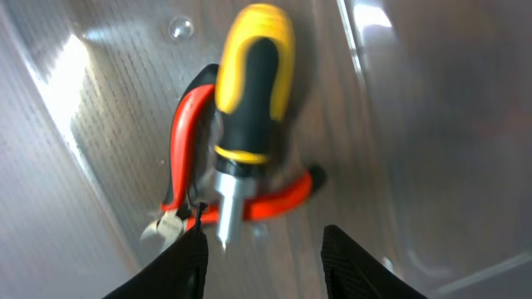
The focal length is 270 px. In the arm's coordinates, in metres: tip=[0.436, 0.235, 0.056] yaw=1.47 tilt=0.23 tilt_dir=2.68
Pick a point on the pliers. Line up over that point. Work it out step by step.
Pliers: pixel (274, 203)
Spot straight below the gripper: (255, 191)
Error right in the picture ~ 0.010 m
Error up in the picture ~ -0.006 m
Picture right, in the arm's axes = (cos(yaw), sin(yaw)) = (cos(1.47), sin(1.47)) = (0.101, 0.995)
Picture up, in the arm's axes = (-sin(yaw), cos(yaw)) = (-0.995, 0.101)
Move = error right * picture right + error up * picture up = 0.010 * (0.101, 0.995) + (-0.006) * (-0.995, 0.101) = (0.007, 0.009) m
New position = tip + move = (0.436, 0.235) + (0.007, 0.009) = (0.443, 0.244) m
Distance to move = sqrt(0.007**2 + 0.009**2) = 0.011 m
Lined up before moving (within 0.02 m)? 0.011 < 0.02, so yes
